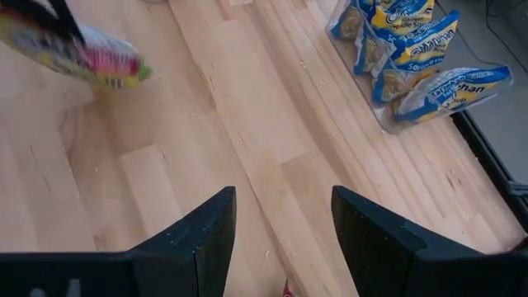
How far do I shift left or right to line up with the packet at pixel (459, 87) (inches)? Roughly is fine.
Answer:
10 inches right.
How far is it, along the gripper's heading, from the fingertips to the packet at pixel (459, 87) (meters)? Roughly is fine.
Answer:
0.28 meters.
